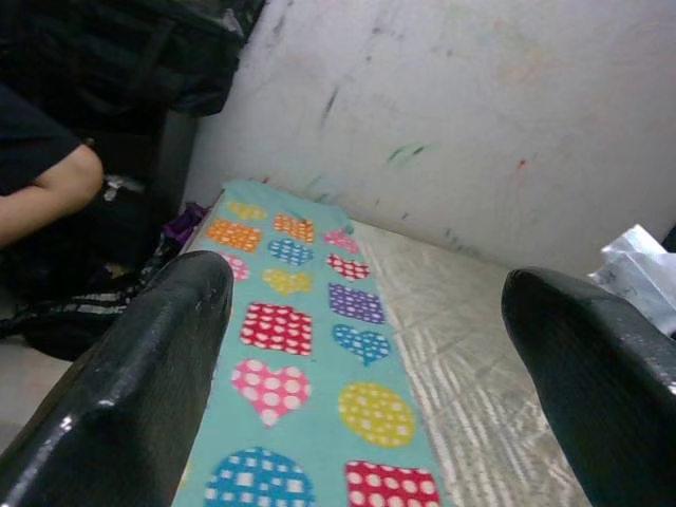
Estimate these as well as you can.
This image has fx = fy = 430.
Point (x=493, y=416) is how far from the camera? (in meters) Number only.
0.770

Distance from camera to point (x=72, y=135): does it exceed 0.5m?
Yes.

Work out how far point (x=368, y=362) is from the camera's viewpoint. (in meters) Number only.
0.779

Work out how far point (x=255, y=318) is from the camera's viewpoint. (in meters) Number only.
0.776

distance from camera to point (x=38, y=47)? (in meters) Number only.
0.906

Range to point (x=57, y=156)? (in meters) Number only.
0.782

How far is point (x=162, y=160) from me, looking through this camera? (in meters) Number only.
1.073

